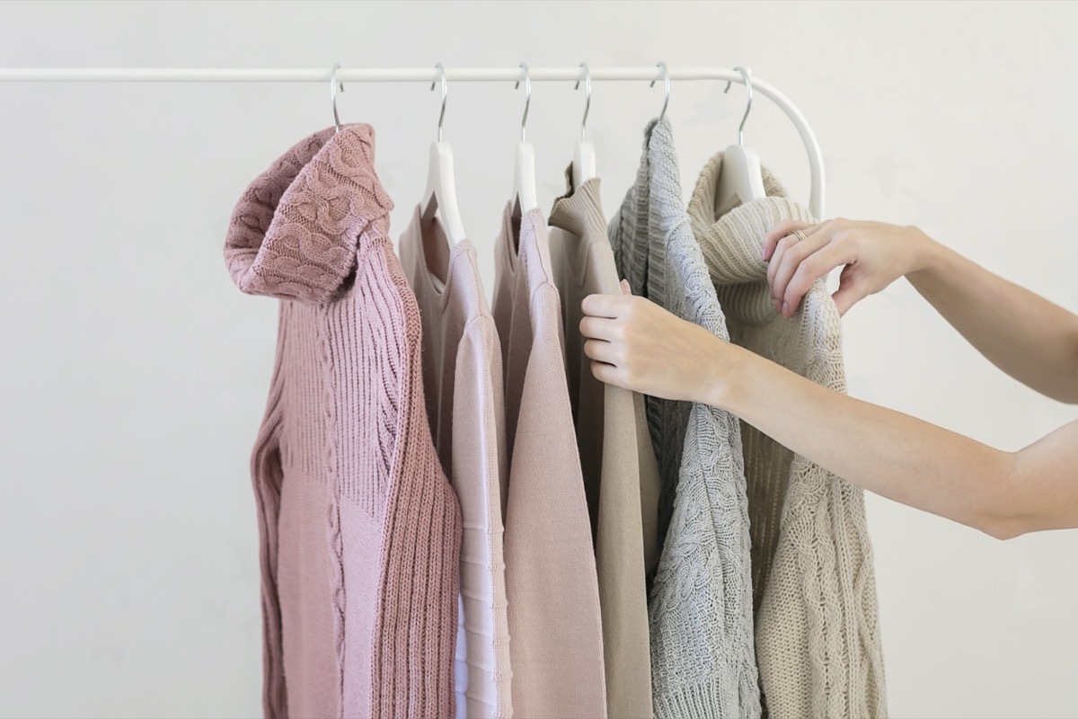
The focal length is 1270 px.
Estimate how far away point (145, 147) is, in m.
1.457
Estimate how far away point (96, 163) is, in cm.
144.7
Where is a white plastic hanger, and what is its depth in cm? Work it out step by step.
Location: (442, 179)
Edges: (437, 65), (453, 244)
Span in the image = √((453 − 437)² + (244 − 65)²) = 180 px
True span ≈ 15.0 cm
Distance from the camera = focal length × true span / span in the image = 1270 × 15.0 / 180 = 105.8 cm
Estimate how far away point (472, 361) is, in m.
0.951
